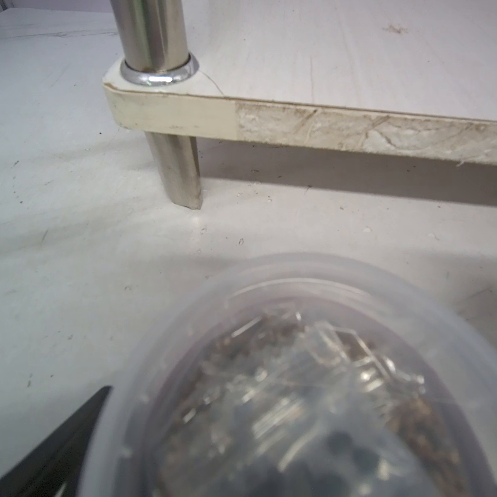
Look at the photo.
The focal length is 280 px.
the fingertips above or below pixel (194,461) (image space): Above.
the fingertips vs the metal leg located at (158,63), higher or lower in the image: Lower.
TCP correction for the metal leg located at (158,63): Left 1.3 in, then up 3.8 in.
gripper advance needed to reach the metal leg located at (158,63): 2.3 in.
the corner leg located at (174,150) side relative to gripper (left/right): Left.
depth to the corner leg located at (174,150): 5.1 in.
